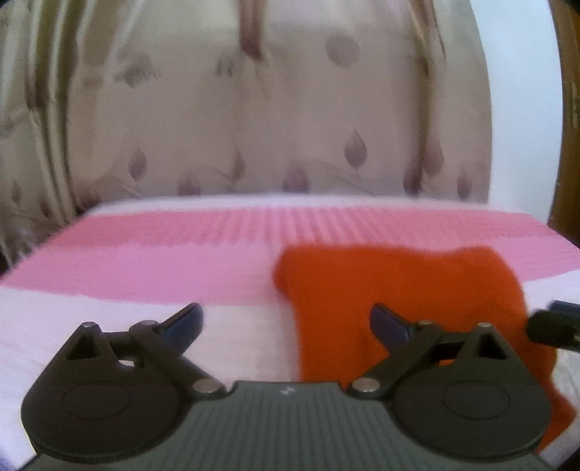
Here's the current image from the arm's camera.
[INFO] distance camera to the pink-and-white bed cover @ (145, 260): 0.339 metres
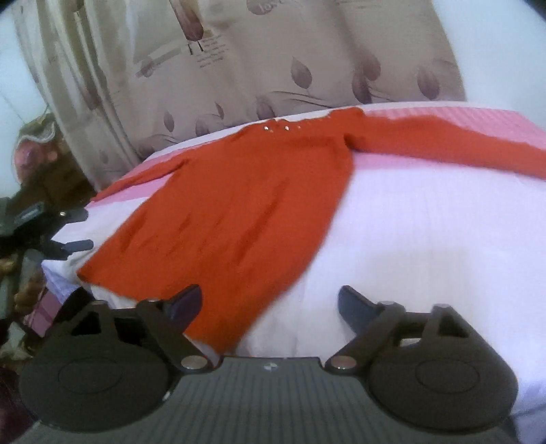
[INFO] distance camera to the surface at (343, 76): 0.542 metres
